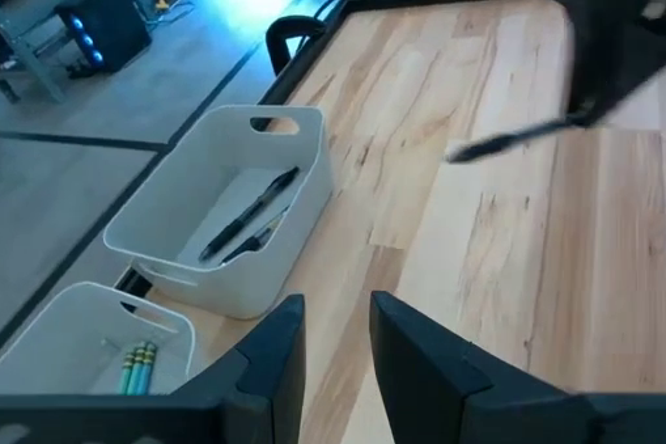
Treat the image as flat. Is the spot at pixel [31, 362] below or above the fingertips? Below.
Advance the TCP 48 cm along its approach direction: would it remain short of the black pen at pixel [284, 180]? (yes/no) No.
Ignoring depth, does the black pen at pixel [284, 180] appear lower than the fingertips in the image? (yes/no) No.
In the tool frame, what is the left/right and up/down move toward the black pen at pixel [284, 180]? Left by 2.4 cm and down by 4.2 cm.
